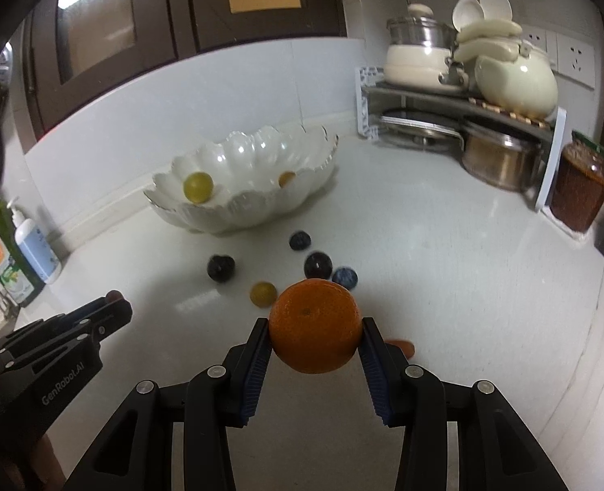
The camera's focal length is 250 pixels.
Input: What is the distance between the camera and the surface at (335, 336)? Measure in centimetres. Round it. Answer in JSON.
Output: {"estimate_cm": 10}
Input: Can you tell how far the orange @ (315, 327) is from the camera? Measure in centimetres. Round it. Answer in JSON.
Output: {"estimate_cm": 10}
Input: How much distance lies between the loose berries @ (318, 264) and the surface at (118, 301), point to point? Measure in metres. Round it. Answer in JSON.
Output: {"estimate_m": 0.17}
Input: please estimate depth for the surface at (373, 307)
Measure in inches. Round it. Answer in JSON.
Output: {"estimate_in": 8}
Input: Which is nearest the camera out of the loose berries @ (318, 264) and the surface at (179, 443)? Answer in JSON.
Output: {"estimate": "surface at (179, 443)"}
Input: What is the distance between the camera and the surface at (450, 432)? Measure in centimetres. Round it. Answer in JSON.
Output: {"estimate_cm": 11}
